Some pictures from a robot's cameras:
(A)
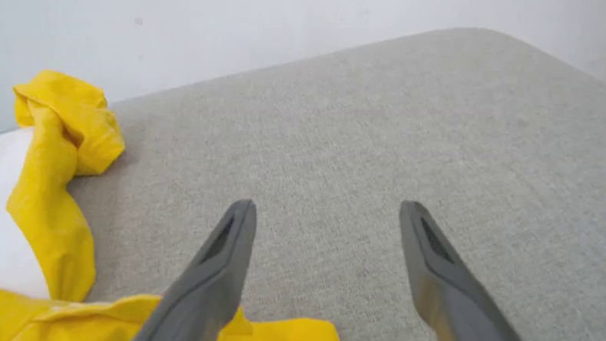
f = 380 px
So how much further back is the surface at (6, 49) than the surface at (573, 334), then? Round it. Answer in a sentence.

The surface at (6, 49) is farther by 34 cm.

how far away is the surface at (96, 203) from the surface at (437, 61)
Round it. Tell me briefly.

Somewhere around 33 cm.

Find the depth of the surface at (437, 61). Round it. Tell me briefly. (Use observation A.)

38 cm from the camera.

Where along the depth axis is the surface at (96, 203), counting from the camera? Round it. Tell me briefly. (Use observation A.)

26 cm.

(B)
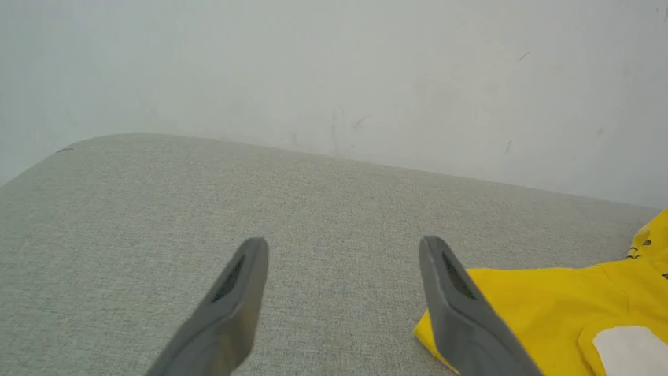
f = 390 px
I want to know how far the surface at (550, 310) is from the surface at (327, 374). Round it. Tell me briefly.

Straight line: 14 cm.

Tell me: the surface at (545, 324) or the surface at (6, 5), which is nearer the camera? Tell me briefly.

Going with the surface at (545, 324).

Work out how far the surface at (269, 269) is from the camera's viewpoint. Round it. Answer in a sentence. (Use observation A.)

The camera is 20 cm from the surface at (269, 269).

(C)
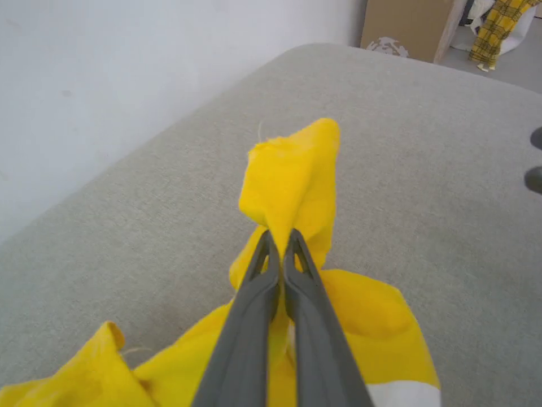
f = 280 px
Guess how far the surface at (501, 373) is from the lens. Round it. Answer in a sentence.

The surface at (501, 373) sits about 16 cm away.

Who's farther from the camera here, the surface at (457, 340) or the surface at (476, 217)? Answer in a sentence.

That's the surface at (476, 217).

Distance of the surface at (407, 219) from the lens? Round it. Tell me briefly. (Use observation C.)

Roughly 24 cm from the viewpoint.

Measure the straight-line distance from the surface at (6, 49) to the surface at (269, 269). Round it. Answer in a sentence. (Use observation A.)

That's roughly 51 cm.

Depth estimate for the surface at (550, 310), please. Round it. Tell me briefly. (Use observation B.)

Somewhere near 23 cm.

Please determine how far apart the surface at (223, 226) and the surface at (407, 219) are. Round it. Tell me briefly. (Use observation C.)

Around 17 cm.

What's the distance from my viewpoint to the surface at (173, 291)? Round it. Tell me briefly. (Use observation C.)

Looks like 22 cm.

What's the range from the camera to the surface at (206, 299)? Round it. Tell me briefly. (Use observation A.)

8 cm from the camera.

